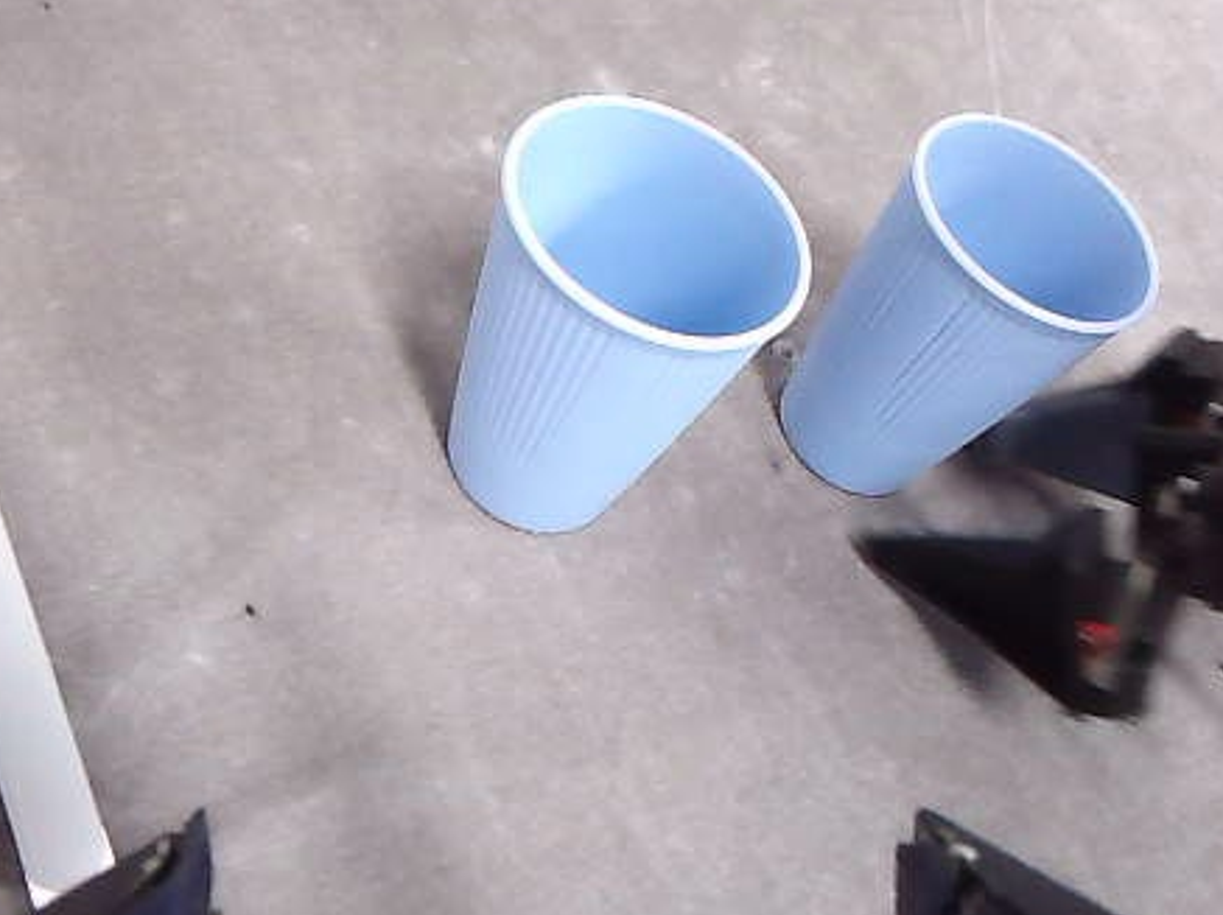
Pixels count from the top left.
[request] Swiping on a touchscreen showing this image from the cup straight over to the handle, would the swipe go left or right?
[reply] Left
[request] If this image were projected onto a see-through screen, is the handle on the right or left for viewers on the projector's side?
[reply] Left
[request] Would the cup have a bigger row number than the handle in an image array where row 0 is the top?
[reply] No
